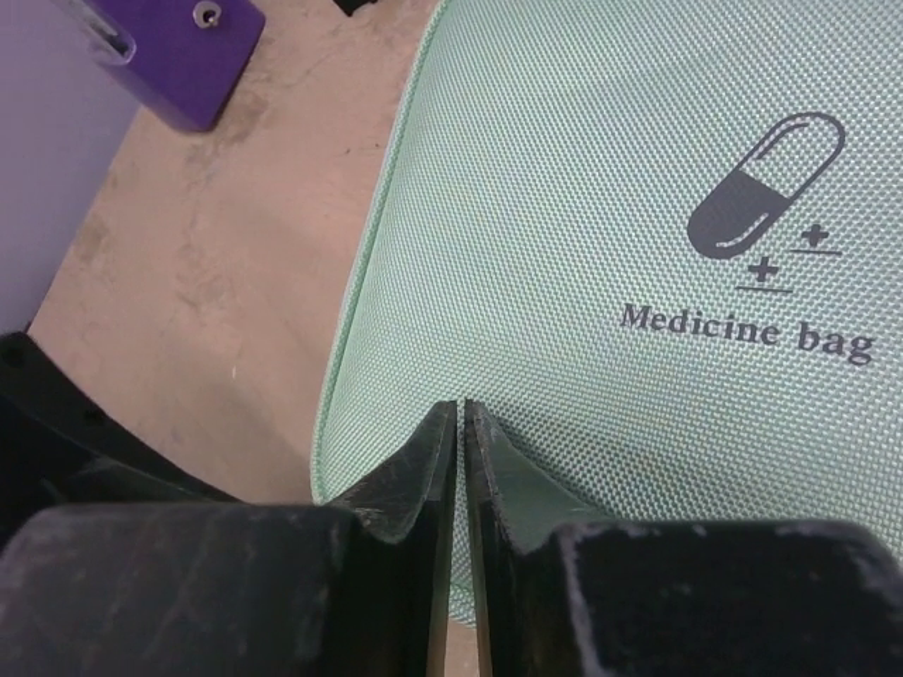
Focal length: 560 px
- Do you know how wide the grey pill drawing is, in inches?
- 0.6 inches.
- I'd like to know which is nearer the camera: the green fabric or the grey pill drawing.
- The grey pill drawing.
- The green fabric located at (569, 134) to the grey pill drawing located at (800, 147), how far, in inches?
- 2.3 inches.
